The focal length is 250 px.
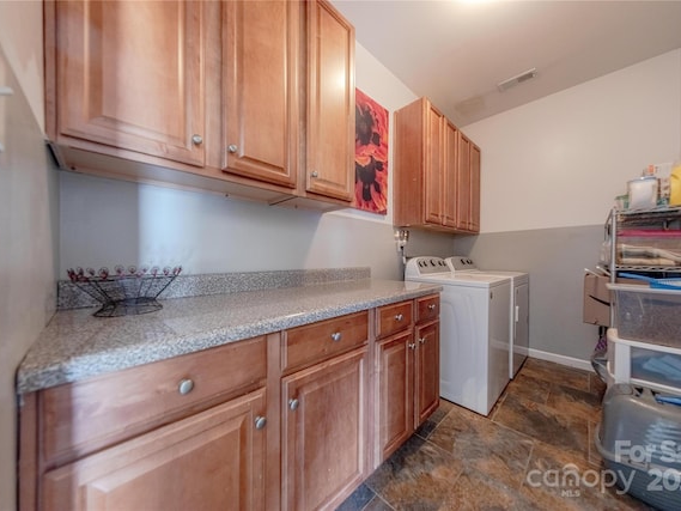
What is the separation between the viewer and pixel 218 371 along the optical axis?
688 mm

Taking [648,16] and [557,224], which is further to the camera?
[557,224]

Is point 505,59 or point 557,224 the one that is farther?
point 557,224

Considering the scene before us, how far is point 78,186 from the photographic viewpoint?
38.2 inches

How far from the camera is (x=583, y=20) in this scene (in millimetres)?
1631

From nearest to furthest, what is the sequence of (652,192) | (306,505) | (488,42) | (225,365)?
(225,365) → (306,505) → (652,192) → (488,42)

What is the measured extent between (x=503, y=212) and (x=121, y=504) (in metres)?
3.36

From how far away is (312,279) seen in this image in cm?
162

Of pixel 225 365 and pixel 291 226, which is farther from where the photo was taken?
pixel 291 226

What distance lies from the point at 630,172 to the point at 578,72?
39.3 inches

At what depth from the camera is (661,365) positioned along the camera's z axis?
122 cm

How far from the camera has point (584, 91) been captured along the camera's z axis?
225 centimetres

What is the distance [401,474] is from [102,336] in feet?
4.63

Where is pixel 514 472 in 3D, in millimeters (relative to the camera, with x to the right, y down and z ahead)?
(893, 1105, 1232)

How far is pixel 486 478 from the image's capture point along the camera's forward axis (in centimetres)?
121

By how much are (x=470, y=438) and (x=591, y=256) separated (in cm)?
204

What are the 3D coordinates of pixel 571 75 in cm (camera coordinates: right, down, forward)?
(211, -163, 216)

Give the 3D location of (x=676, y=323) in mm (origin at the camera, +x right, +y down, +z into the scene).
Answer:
(1732, 351, 1184)

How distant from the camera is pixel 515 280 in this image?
210cm

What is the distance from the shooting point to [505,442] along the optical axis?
1.43 m

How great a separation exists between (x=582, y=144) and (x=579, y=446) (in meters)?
2.53

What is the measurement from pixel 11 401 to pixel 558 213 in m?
3.42

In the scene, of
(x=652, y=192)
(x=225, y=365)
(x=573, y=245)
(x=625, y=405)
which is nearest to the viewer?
(x=225, y=365)
